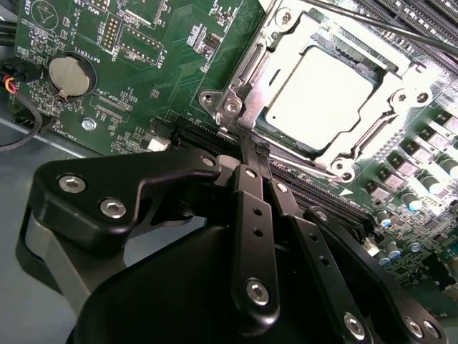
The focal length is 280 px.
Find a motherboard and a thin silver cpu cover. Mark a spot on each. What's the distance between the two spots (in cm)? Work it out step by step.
Motherboard: pixel (351, 102), depth ≈ 13.9 cm
Thin silver cpu cover: pixel (317, 105), depth ≈ 14.0 cm
Offset across the image ≈ 1.7 cm
Depth offset = 14.0 - 13.9 = 0.1 cm
Straight-line distance = √(offset across the image² + depth offset²) = √(1.7² + 0.1²) = 1.7 cm
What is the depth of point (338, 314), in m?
0.07
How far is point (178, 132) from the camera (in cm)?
14.5
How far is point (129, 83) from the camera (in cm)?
14.6
